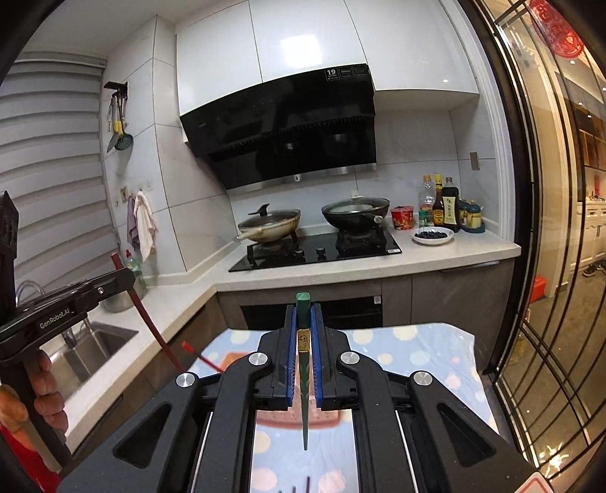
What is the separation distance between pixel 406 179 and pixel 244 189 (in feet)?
3.193

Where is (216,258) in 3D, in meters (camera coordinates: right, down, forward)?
(-0.479, 0.020, 1.214)

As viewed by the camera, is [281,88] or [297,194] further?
[297,194]

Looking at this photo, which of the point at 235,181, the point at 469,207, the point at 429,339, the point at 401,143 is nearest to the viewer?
the point at 429,339

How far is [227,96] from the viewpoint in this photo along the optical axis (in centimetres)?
83.2

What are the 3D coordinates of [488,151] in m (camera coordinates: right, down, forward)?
(0.850, -0.481, 0.758)

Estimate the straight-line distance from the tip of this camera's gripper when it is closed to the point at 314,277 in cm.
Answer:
73.5

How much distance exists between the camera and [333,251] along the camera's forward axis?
104.5cm

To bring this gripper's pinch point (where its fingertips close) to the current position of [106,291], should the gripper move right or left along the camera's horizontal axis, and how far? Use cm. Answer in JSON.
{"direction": "left", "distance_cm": 15.9}

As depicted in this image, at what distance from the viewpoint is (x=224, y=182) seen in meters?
1.304

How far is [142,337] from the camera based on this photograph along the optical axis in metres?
0.591

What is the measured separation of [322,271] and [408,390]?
80.9 centimetres

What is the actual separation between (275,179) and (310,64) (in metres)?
0.685

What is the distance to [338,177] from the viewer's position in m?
1.288

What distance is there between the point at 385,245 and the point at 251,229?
1.957 ft

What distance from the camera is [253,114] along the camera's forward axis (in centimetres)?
89.1

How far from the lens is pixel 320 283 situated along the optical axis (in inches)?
34.13

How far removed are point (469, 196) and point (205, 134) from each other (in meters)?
1.447

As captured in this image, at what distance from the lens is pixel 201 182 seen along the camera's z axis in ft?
3.738

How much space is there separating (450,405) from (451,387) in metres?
0.446

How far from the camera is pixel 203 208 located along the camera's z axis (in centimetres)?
114.4

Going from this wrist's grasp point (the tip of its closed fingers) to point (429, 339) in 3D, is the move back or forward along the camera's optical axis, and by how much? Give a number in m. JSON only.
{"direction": "forward", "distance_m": 0.363}

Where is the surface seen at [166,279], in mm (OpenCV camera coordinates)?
(-674, 120, 1003)

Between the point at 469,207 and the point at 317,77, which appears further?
the point at 469,207

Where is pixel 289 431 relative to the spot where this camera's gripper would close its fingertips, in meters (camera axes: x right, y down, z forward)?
(-0.028, 0.284, 0.211)

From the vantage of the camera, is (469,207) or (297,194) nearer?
(469,207)

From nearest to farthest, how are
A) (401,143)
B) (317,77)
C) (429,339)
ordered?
(429,339) → (317,77) → (401,143)
